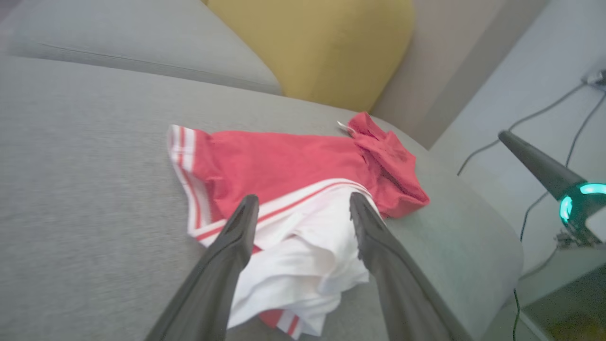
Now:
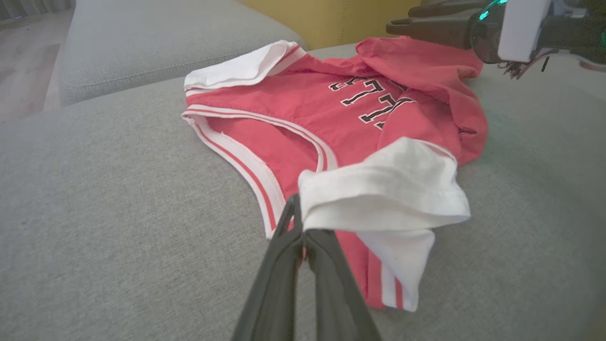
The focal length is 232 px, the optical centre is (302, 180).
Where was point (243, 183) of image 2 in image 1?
[174, 187]
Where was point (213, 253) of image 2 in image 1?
[120, 243]
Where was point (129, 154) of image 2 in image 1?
[67, 126]
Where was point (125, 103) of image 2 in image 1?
[82, 77]
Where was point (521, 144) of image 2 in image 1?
[419, 222]
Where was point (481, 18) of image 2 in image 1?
moved
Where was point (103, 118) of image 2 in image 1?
[53, 83]
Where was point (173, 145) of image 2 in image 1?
[118, 132]
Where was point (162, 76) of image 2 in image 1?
[132, 65]
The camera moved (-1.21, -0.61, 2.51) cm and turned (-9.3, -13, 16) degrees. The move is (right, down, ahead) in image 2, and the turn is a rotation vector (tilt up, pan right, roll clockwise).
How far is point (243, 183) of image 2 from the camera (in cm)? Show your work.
Same point in image 1: (174, 187)
Lens distortion: small
With the camera's turn undone = (174, 187) rotated by (9.3, 13, -16) degrees = (237, 176)
Disparity in y = 176 − 183 = -7 px, too small to triangulate
Depth by eye ≈ 18.0 cm
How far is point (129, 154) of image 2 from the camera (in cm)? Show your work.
Same point in image 1: (67, 126)
Lens distortion: too large to triangulate
Depth by eye ≈ 19.9 cm
